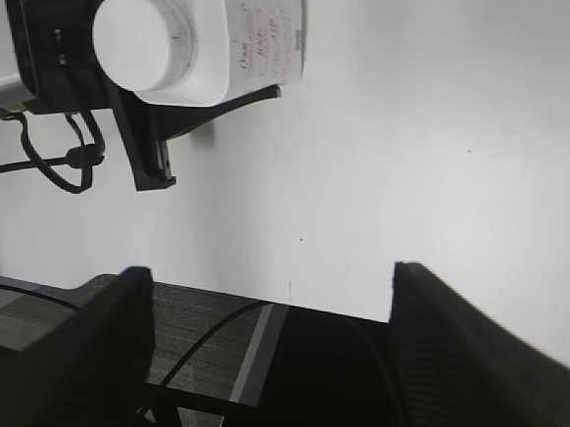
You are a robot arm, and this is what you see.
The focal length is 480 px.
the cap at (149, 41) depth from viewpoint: 18.5 cm
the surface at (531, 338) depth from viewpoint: 29.3 cm
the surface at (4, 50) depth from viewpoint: 19.0 cm
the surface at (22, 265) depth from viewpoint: 47.1 cm
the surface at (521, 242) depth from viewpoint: 27.6 cm
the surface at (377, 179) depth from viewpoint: 29.7 cm
